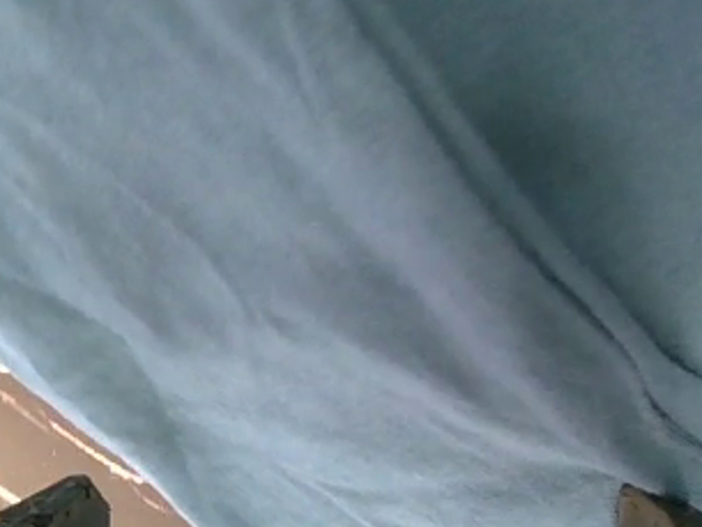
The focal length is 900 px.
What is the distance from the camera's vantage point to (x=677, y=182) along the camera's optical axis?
105mm

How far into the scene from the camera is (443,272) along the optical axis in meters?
0.125

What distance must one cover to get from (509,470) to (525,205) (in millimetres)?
50

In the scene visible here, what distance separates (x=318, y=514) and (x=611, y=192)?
93 mm

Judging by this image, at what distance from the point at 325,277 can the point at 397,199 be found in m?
0.021

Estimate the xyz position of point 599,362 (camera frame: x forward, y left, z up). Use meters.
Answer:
(0.123, -0.035, -0.014)

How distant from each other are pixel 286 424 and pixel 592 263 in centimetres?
6.5

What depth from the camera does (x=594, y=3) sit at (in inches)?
3.76

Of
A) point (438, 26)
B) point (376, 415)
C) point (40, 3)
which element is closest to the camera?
point (438, 26)

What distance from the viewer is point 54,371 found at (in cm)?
17.4

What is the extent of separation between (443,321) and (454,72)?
0.124 ft

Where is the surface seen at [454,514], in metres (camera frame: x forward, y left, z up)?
(0.154, -0.018, -0.044)

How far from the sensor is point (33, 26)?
129 millimetres

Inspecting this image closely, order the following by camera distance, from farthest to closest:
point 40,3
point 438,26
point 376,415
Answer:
point 376,415 → point 40,3 → point 438,26

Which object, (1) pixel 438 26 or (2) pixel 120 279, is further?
(2) pixel 120 279

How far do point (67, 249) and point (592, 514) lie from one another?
9.9 cm

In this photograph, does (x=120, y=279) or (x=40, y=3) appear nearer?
(x=40, y=3)

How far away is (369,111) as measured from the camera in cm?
11.4

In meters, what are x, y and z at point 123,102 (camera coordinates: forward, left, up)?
(0.131, 0.032, 0.022)

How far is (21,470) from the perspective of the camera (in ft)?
0.856

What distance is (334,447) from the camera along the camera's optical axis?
0.155 meters

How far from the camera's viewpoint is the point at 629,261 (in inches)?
4.50

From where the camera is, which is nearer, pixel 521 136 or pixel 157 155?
pixel 521 136
